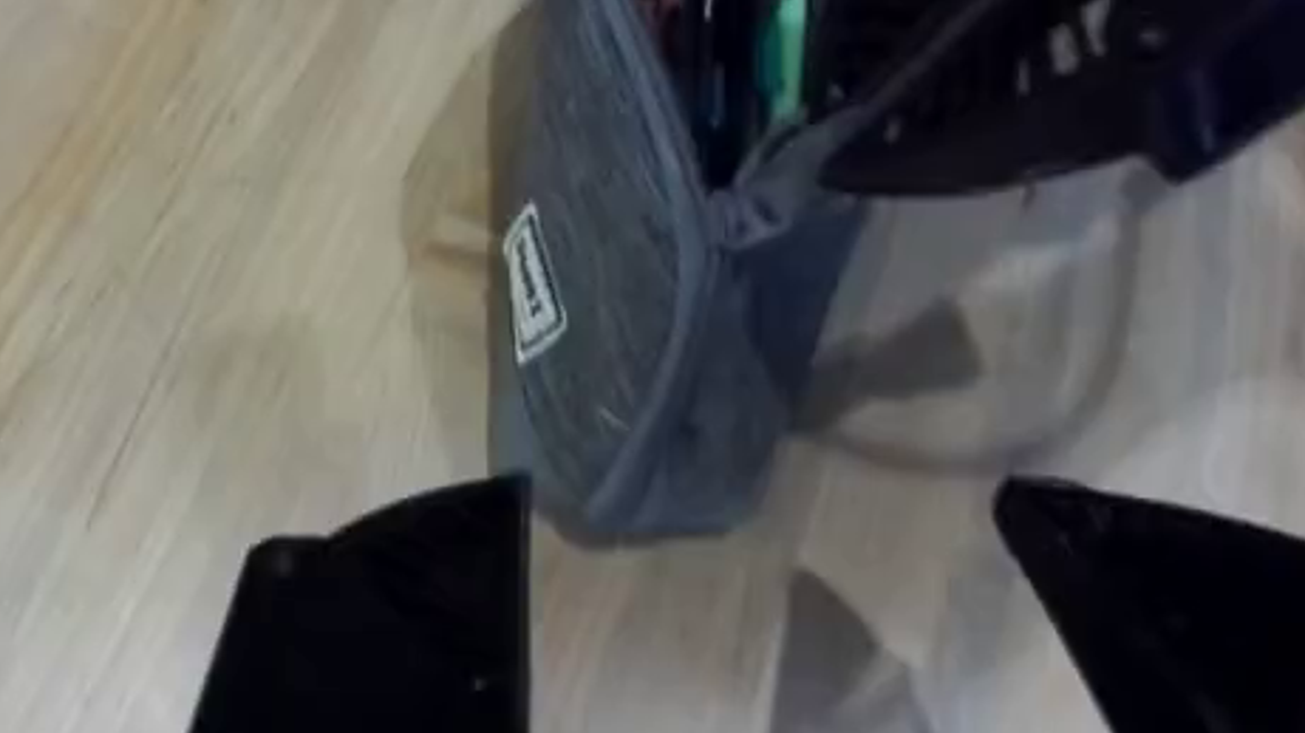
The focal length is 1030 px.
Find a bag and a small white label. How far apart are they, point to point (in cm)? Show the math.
Bag: pixel (672, 275), depth ≈ 23.3 cm
Small white label: pixel (539, 321), depth ≈ 27.6 cm
Gap across the image ≈ 3.1 cm
Depth gap = 27.6 - 23.3 = 4.3 cm
Distance = √(gap across the image² + depth gap²) = √(3.1² + 4.3²) = 5.3 cm
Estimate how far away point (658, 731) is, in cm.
27.6
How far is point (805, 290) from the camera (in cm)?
31.9
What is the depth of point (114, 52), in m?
0.320
